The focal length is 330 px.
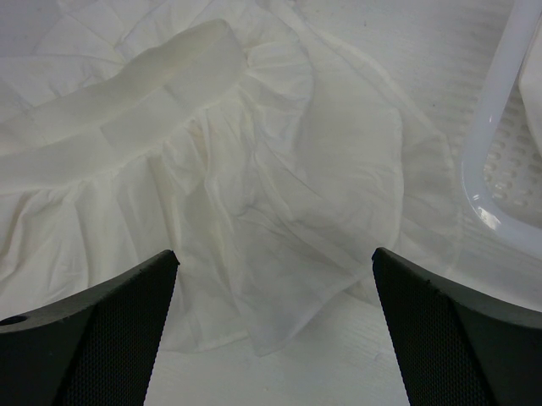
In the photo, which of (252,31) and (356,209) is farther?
(252,31)

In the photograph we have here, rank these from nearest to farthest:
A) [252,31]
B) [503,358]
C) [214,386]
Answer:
[503,358]
[252,31]
[214,386]

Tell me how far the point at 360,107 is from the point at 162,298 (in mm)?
226

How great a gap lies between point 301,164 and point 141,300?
11.8 centimetres

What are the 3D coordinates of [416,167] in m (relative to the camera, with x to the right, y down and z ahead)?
(0.114, -0.034, 0.273)

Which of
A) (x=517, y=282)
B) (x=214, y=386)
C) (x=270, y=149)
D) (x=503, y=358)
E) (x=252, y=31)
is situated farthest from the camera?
(x=214, y=386)

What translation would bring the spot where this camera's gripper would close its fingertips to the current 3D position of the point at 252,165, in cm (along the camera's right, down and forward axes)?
(-1.4, -4.4, 5.6)

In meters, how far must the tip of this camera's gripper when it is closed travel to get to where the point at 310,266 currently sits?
0.086

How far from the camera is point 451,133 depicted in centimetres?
27.2

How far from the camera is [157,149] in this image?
0.781 ft

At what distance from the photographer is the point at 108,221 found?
23.8cm

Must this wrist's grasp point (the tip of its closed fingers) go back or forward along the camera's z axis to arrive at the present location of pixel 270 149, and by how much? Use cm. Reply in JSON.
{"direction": "forward", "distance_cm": 4.9}

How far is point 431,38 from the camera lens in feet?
0.916

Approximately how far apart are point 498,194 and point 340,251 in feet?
0.480

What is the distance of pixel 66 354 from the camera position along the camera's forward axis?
0.234 ft

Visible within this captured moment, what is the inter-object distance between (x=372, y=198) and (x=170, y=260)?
0.145 m

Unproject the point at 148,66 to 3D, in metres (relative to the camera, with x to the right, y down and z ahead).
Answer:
(-0.090, -0.099, 0.230)

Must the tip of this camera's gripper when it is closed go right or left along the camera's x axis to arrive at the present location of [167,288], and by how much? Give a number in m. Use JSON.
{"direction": "left", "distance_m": 0.044}

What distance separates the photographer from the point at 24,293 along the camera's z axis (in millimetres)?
249

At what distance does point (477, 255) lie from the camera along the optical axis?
264mm

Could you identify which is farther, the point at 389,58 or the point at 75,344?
the point at 389,58

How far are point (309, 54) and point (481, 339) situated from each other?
10.81 inches

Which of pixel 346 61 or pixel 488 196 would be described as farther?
pixel 346 61

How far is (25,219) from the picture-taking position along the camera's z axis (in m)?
0.242

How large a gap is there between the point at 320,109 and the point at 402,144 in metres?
0.075

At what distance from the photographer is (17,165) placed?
0.777 feet

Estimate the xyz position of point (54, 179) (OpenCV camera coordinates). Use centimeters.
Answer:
(-16.5, -2.1, 24.3)
